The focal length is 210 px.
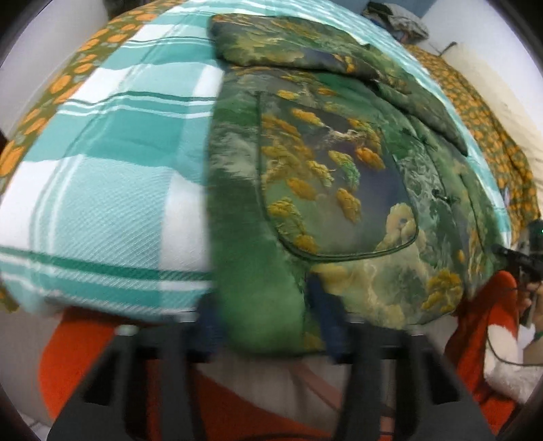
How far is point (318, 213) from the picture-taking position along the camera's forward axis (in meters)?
0.12

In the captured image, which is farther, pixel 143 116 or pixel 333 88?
pixel 333 88

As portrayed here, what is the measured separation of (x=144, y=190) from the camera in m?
0.11

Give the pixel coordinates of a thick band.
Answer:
[288, 44]

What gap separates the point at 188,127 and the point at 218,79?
0.08 meters

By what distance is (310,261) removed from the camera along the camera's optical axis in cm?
10.9

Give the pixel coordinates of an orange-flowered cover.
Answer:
[489,135]

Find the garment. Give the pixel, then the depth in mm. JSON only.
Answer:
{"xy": [305, 189], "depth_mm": 124}

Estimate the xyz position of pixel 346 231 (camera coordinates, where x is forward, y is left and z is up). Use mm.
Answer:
(122, -48, -4)

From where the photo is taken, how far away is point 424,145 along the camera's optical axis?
0.20m

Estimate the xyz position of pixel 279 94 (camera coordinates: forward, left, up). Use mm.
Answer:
(158, -10, 115)

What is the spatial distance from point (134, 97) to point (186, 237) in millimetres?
152

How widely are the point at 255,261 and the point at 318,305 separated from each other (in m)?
0.04

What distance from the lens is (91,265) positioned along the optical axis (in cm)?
8.2

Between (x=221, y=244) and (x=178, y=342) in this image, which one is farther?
(x=221, y=244)

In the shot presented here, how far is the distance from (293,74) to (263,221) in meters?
0.18

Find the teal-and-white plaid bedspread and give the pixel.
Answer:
[112,189]

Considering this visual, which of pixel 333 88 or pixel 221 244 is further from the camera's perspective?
pixel 333 88

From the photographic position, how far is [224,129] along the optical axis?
13.0 centimetres

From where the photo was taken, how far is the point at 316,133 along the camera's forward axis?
14.7 cm

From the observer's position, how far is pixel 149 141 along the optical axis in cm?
12.7
